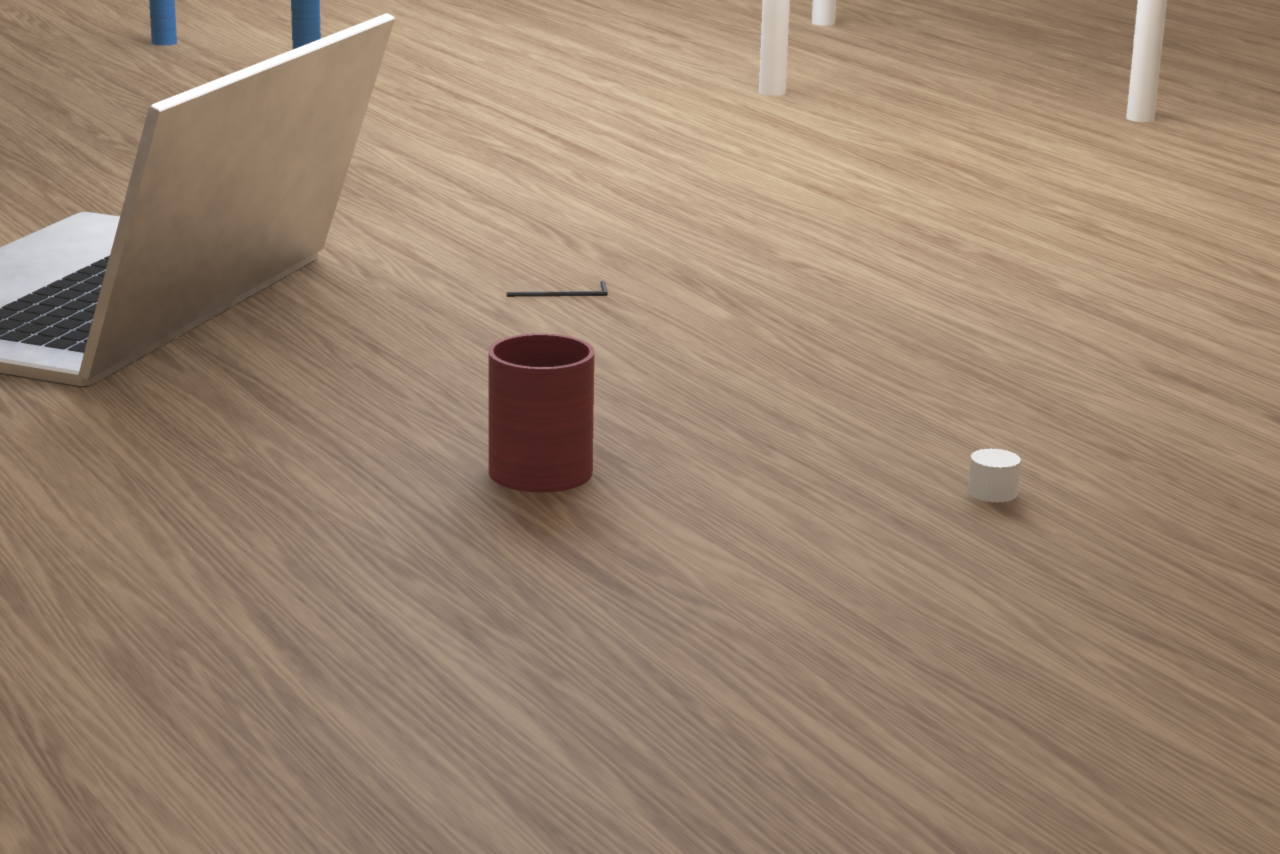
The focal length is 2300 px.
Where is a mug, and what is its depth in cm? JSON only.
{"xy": [540, 412], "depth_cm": 138.7}
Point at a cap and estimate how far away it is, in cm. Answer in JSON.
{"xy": [994, 475], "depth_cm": 140.1}
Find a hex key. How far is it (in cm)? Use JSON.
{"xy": [561, 293], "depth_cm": 176.4}
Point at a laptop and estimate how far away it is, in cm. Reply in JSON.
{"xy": [194, 214], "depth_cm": 158.2}
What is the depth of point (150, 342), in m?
1.616
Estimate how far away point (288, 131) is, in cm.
166.3
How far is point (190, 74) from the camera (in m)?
2.438
